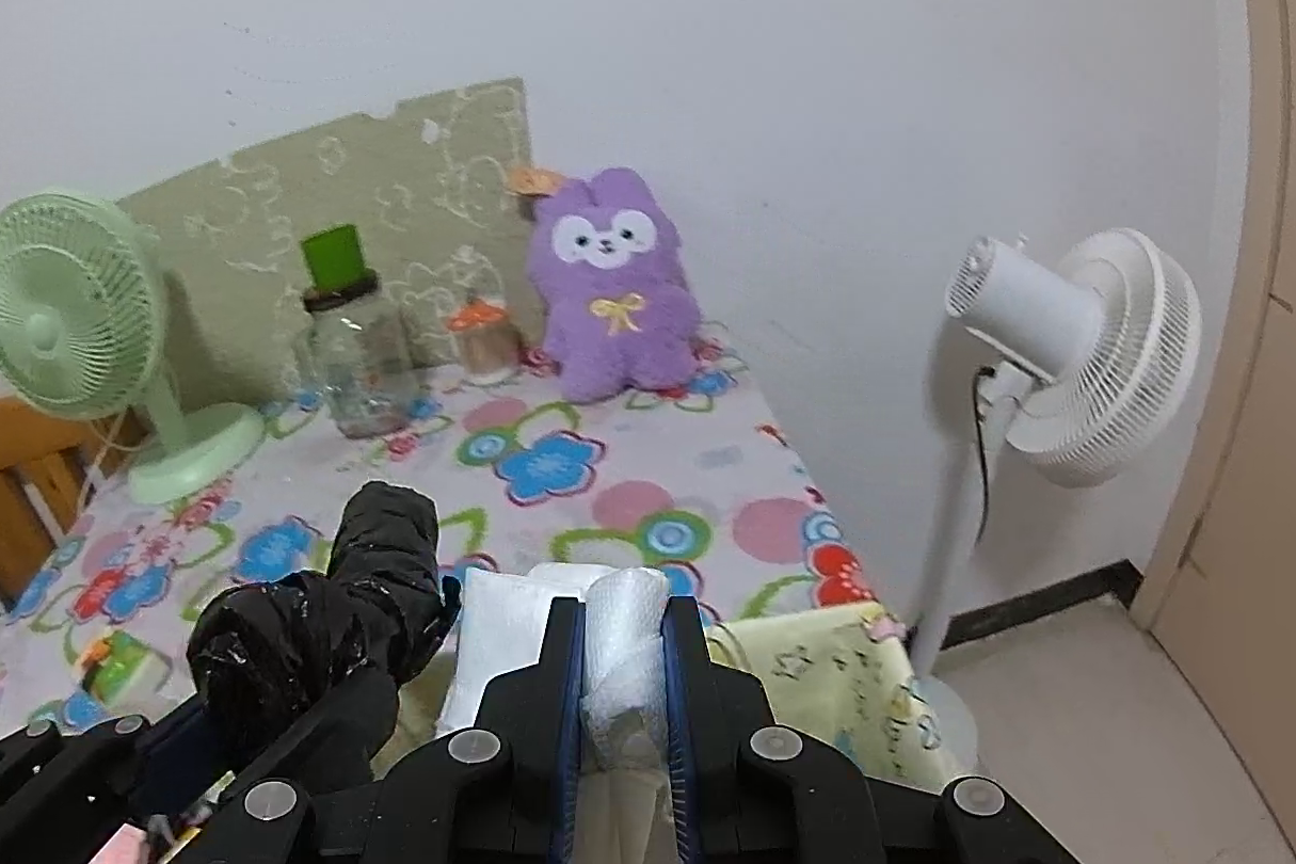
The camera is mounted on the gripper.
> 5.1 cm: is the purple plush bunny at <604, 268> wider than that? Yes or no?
Yes
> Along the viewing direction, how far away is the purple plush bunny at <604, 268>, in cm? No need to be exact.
54 cm
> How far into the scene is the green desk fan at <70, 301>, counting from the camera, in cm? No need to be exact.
38 cm
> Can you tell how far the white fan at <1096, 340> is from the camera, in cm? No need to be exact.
52 cm
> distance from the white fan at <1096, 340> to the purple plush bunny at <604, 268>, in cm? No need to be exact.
49 cm
